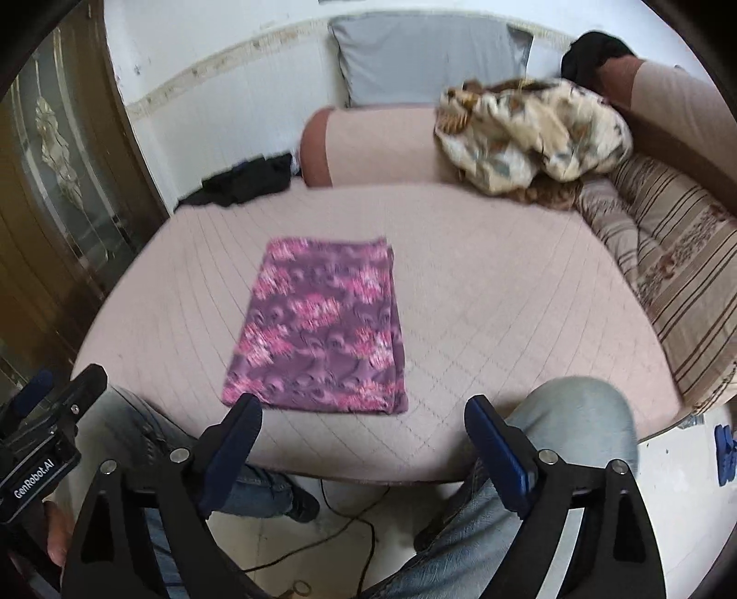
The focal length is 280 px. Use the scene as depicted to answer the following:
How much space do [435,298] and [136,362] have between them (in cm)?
54.8

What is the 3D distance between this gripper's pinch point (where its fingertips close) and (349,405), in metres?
0.18

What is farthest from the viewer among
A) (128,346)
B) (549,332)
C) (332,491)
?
(332,491)

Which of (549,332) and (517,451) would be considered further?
(549,332)

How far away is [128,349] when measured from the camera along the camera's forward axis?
42.1cm

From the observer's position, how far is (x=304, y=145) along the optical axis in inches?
29.47

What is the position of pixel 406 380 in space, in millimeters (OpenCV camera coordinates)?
(52, 78, 335)

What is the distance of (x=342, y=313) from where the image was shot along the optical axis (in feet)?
1.26

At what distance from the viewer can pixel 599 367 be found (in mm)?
287

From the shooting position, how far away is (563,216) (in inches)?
20.86

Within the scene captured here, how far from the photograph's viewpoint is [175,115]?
80.9cm

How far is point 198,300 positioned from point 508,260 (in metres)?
0.58

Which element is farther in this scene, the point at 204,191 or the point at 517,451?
the point at 204,191

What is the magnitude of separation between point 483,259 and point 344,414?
355 mm

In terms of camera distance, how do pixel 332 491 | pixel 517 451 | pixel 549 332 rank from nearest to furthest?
pixel 517 451 → pixel 549 332 → pixel 332 491

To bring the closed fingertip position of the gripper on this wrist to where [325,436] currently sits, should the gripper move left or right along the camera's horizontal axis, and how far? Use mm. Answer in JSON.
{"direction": "left", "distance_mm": 45}

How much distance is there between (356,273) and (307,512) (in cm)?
51.3

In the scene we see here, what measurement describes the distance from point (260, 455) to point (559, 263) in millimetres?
586

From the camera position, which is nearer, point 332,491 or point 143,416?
point 143,416

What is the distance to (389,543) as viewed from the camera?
1.604ft

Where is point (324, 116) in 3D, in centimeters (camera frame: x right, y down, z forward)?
(-12.5, -64.1, 73.6)

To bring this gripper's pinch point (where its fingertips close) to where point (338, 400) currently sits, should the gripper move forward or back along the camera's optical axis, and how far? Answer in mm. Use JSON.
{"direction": "forward", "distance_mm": 179}

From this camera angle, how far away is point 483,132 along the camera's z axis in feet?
1.79

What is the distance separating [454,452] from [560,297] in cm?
29.9

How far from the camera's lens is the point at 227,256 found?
576mm

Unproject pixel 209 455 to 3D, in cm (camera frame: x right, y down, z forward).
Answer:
(-4.4, 4.0, 6.5)

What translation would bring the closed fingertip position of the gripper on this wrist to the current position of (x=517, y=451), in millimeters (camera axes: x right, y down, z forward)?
(46, 5, -59)
